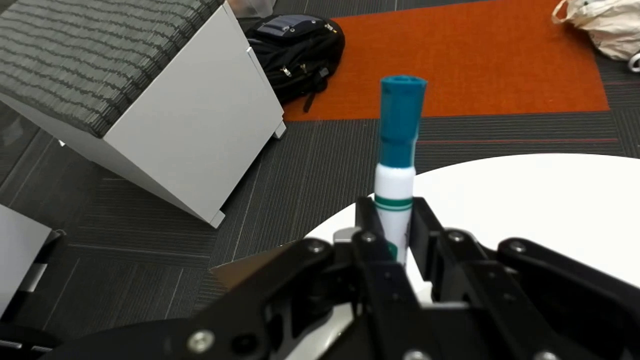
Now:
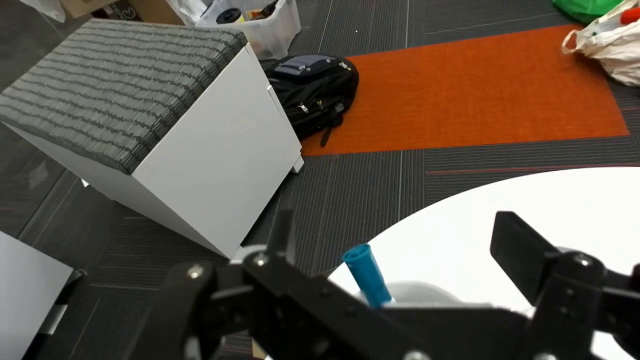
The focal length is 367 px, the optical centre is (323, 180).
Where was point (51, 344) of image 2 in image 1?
[32, 301]
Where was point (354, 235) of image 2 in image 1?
[333, 203]
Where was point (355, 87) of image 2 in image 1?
[341, 51]
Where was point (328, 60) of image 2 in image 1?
[313, 21]
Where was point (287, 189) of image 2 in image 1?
[268, 154]
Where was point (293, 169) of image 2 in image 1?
[274, 134]
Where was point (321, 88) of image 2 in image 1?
[305, 51]
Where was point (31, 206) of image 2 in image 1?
[7, 164]
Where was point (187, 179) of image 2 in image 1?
[163, 144]
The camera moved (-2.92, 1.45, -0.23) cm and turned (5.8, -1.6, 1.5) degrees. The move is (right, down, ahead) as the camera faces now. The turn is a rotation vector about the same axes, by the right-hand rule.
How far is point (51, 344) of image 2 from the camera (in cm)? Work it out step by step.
Match in image 1: (32, 301)
Lens distortion: small
Corrected for the turn = (32, 301) rotated by (-5.8, 1.6, -1.5) degrees = (41, 348)
Disparity in x = 41 - 51 = -10 px
Pixels from centre = 41 - 323 = -282 px
Depth = (focal length · move right - pixels from centre · move ahead) / disparity = (367 · (-2.92) - (-282) · (-0.23)) / (-10) = (-1071.64 - 64.86) / (-10) = -1136.5 / (-10) = 113.7 cm
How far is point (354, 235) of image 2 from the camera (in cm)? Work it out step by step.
Match in image 1: (333, 203)
Lens distortion: small
Corrected for the turn = (333, 203) rotated by (-5.8, 1.6, -1.5) degrees = (345, 240)
Disparity in x = 345 - 354 = -9 px, too small to triangulate
Depth ≈ 111.0 cm
